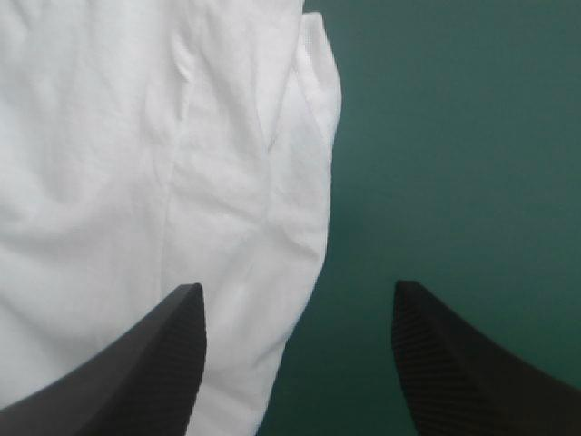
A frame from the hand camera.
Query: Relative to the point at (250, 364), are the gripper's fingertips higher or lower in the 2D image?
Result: Higher.
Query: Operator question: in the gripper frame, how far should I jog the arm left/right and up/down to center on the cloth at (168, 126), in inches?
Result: 2.1 in to the left; 1.3 in up.
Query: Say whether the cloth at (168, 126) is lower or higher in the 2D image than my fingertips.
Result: Higher.
